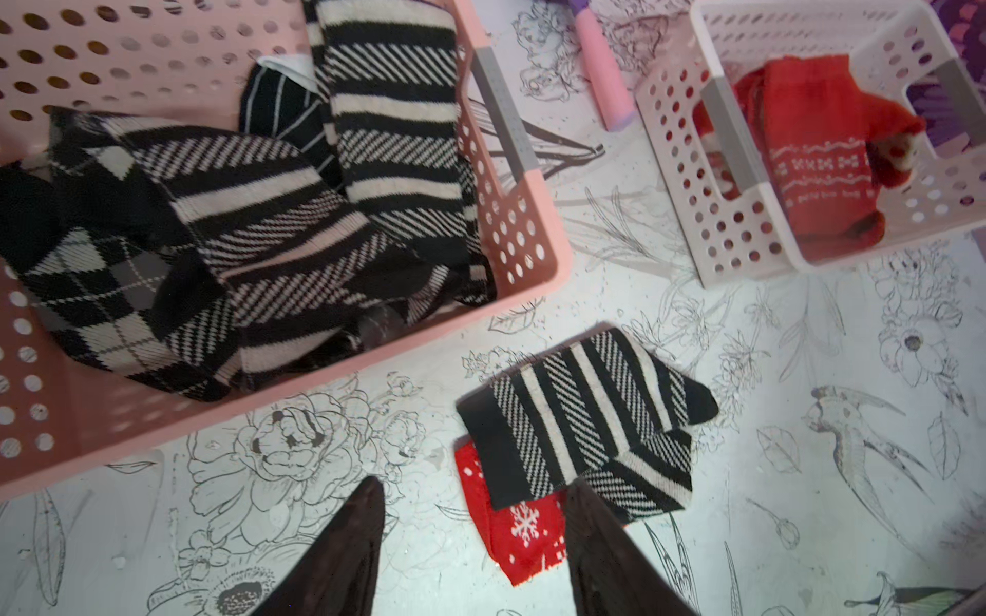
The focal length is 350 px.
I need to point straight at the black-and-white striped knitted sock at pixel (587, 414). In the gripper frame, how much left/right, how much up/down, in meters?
right: 0.078 and down: 0.089
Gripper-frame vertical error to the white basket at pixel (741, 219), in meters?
up: 0.022
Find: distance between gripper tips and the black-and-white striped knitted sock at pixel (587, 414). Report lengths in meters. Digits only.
0.170
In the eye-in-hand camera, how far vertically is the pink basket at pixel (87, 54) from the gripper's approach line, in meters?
up: 0.117
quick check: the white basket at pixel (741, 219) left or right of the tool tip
right
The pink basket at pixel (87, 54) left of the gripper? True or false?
True
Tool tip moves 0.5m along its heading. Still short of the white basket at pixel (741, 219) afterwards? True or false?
False
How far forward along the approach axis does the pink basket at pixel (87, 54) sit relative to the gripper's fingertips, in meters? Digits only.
0.164
